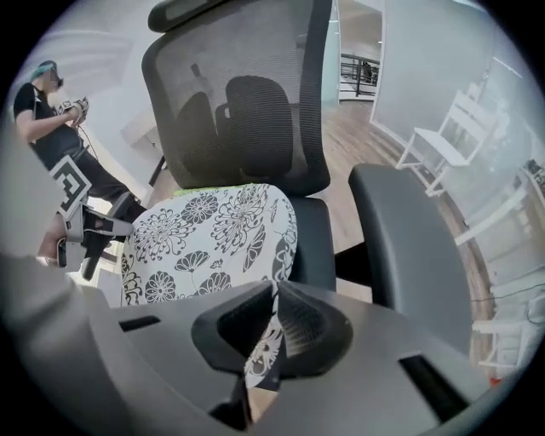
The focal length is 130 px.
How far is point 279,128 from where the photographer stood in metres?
0.234

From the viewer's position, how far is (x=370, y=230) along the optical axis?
8.3 centimetres

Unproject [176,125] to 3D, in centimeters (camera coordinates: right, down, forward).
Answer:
(-26.2, -24.9, 24.9)

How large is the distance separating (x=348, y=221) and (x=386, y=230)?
0.773 m

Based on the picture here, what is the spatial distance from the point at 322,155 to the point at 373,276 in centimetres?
24.9

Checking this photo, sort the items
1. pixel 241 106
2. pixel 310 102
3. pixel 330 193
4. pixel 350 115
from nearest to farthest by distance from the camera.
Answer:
pixel 310 102 < pixel 241 106 < pixel 330 193 < pixel 350 115

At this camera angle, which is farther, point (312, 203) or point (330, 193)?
point (330, 193)

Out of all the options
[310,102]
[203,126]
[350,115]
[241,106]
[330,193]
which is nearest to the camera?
[310,102]

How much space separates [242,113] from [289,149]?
13.0 centimetres

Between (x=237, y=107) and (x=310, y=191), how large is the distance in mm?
273

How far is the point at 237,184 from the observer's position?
0.373 meters

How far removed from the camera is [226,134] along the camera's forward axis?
0.854 ft

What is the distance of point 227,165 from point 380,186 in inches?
13.11

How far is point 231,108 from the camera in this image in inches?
8.66

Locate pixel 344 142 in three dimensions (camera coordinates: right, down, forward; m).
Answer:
(0.724, -0.797, 1.135)

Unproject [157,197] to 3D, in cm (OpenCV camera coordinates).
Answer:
(-147.5, -26.2, 127.1)

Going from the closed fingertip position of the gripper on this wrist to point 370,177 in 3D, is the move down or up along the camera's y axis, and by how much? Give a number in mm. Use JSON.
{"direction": "up", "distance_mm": 92}

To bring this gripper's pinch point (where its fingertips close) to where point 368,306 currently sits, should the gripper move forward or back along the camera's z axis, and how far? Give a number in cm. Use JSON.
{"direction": "back", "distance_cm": 5.0}

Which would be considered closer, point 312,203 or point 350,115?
point 312,203

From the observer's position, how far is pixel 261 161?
11.63 inches

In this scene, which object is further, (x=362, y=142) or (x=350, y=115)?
(x=350, y=115)

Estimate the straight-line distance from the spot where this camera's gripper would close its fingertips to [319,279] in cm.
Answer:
15.1

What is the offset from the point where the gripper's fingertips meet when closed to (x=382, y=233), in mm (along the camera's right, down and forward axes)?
(80, -43, -34)

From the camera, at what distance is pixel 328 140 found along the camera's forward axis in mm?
1188

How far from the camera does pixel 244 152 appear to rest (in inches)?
11.17

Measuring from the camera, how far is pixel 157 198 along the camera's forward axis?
1262mm

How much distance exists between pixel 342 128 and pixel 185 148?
5.703 feet
